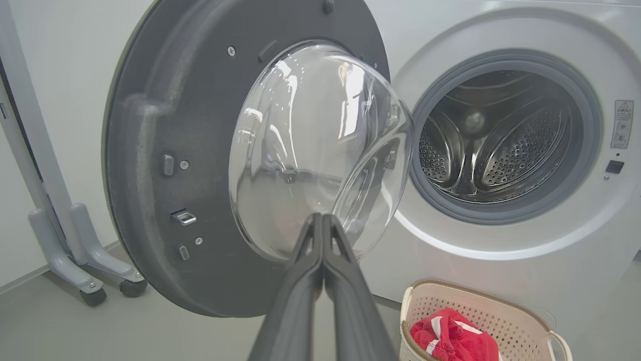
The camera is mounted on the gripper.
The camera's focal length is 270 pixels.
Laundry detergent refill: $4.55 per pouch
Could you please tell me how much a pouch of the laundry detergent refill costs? A pouch of the laundry detergent refill costs $4.55.
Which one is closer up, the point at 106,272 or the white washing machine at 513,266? The white washing machine at 513,266.
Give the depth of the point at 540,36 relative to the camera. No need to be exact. 40 centimetres.
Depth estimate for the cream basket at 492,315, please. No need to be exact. 57 centimetres.
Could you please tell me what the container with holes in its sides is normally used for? Holding or carrying laundry
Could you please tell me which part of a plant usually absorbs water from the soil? The roots
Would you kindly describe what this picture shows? A gripper points towards the open round door of a white front-loading washing machine, with a cream basket holding red and white fabric on the floor nearby.
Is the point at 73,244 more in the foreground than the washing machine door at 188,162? No.
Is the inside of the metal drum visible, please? Yes, it is visible.
